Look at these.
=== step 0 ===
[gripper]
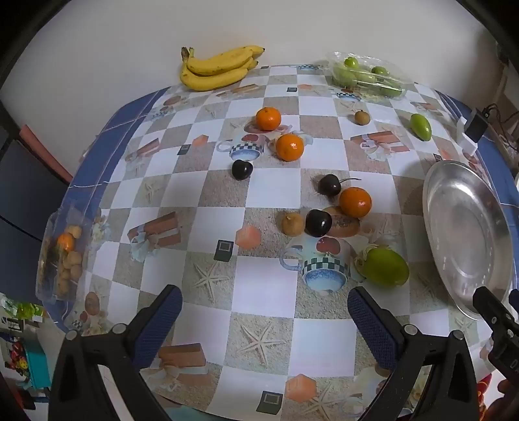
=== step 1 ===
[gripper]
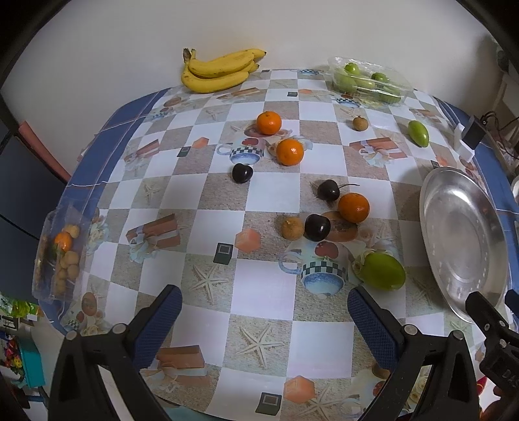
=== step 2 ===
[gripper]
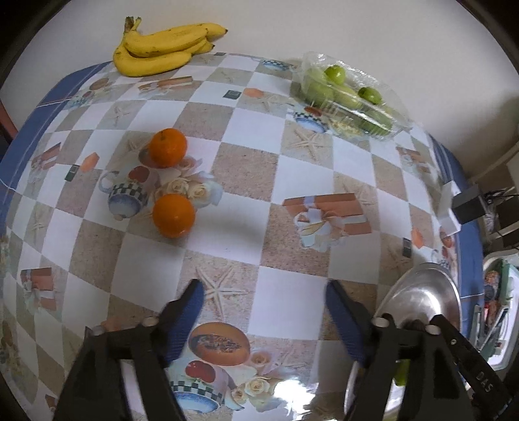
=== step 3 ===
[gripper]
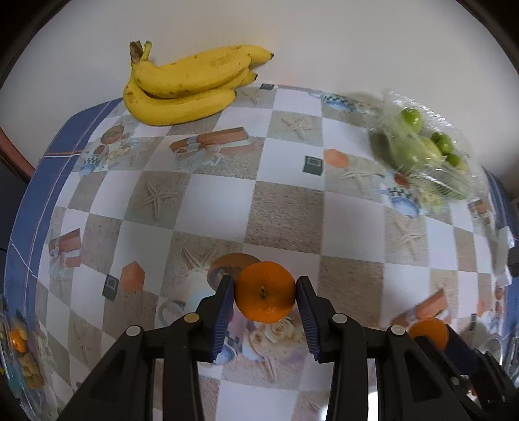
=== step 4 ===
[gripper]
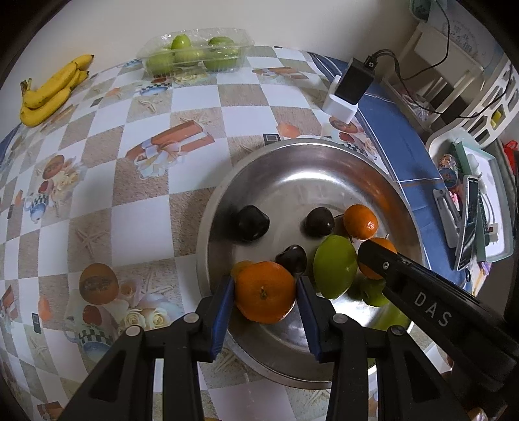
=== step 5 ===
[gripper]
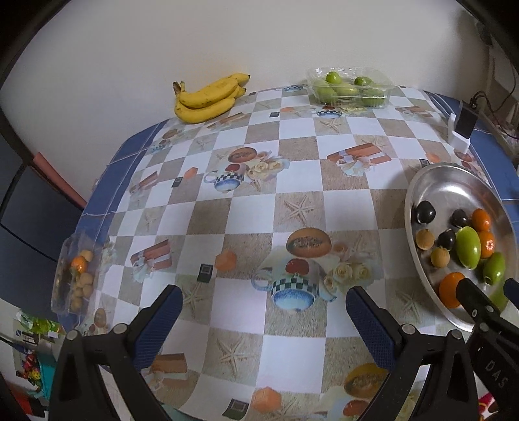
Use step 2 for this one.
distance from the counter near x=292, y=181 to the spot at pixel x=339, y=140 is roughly 10.7 centimetres
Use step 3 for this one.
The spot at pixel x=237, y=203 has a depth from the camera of 18.2 centimetres.
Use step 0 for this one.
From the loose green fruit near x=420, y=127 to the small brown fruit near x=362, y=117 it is 11.7 centimetres.
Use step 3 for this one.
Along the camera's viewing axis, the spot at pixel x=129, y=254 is 16.4 centimetres out.
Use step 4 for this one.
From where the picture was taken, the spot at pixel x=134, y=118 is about 19.6 centimetres away.
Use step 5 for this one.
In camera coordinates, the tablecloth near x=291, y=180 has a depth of 28.3 centimetres.
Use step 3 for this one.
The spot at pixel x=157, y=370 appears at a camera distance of 12.8 centimetres.
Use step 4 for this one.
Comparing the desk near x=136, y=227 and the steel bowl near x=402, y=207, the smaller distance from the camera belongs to the desk.
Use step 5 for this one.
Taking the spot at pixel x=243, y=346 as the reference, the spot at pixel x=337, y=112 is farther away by 14.3 centimetres.
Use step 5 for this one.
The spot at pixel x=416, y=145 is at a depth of 25.5 centimetres.
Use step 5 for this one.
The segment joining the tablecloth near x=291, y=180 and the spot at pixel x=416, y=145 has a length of 24.5 centimetres.
